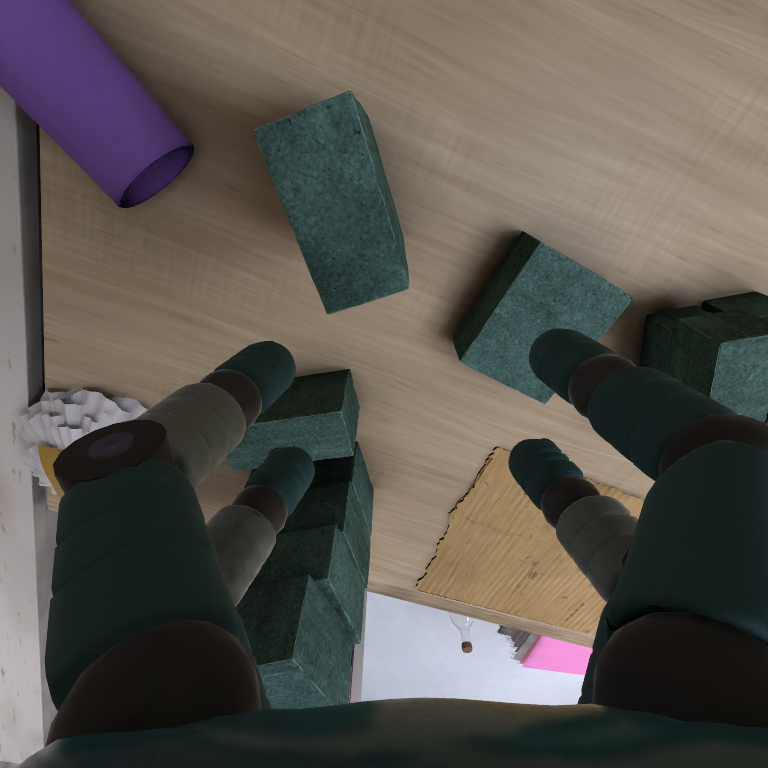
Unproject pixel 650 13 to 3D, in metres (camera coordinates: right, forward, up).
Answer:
(0.158, 0.248, 0.220)

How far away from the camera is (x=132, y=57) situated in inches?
10.35

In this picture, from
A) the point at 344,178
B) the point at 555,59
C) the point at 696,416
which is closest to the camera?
the point at 696,416

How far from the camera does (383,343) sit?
35.5cm

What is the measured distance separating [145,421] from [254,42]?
283 millimetres

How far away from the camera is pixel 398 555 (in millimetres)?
484

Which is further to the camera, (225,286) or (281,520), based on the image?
(225,286)

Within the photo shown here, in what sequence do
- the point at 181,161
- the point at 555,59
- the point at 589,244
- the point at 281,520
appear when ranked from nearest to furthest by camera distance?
the point at 281,520 < the point at 555,59 < the point at 181,161 < the point at 589,244

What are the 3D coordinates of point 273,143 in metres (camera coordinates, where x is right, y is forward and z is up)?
(-0.045, 0.170, 0.097)

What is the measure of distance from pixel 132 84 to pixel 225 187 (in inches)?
2.90

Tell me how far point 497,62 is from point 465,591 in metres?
0.517

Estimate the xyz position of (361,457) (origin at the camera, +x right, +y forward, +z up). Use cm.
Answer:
(-2.2, 40.5, -7.1)

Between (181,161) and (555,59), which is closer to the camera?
(555,59)

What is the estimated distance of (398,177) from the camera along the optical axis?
0.962 feet

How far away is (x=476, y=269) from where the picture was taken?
1.060 ft

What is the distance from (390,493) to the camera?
43.7 centimetres

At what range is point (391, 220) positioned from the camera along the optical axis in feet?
0.644

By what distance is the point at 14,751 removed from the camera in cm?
75.7

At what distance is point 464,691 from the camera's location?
6.797ft

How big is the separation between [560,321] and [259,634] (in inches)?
10.75

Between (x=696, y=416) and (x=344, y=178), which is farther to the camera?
(x=344, y=178)

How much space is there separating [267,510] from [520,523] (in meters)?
0.399

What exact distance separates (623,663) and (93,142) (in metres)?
0.310
